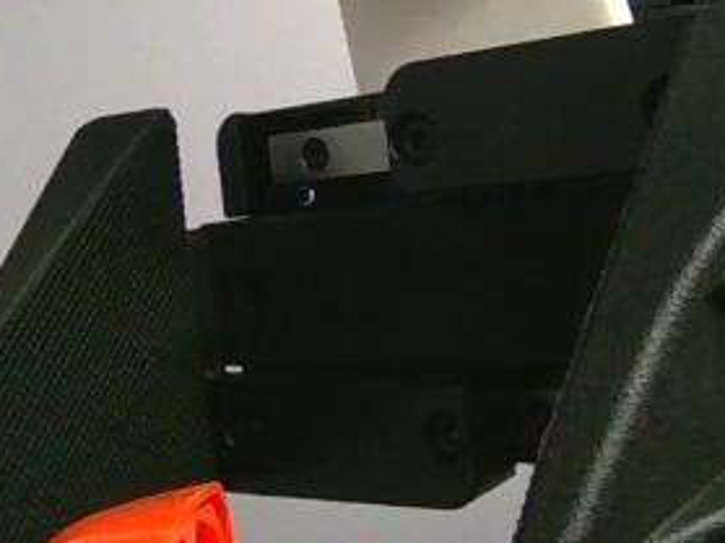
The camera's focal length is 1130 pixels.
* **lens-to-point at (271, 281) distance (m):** 0.185
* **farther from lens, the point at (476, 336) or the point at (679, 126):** point at (476, 336)
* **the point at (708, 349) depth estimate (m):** 0.112
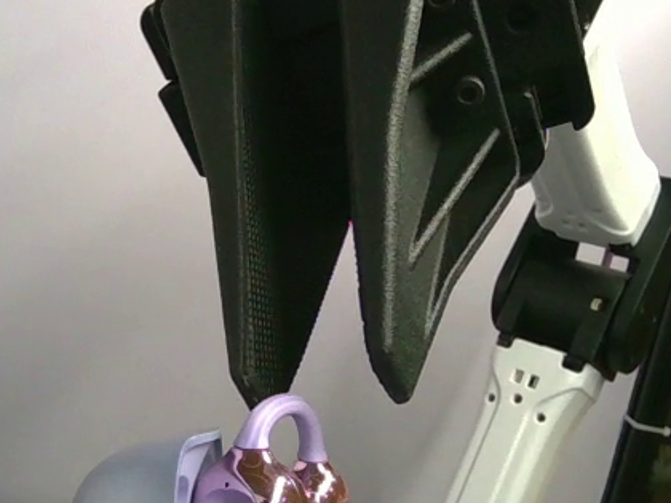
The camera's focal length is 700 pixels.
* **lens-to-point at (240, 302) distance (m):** 0.122
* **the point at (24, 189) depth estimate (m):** 0.685
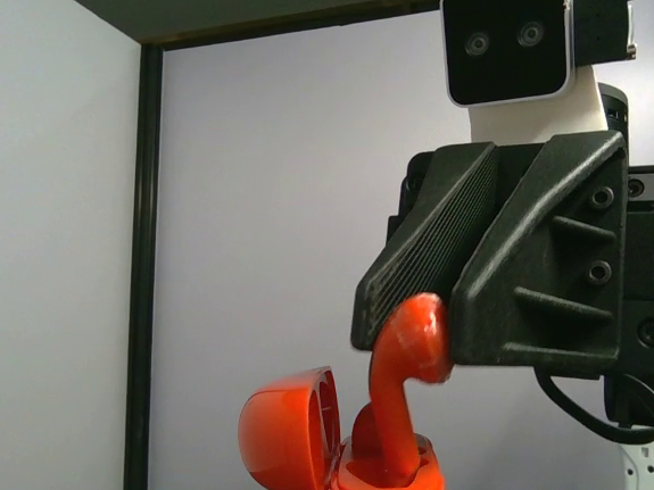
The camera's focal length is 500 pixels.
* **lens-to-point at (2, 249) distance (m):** 0.718
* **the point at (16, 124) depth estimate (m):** 0.742
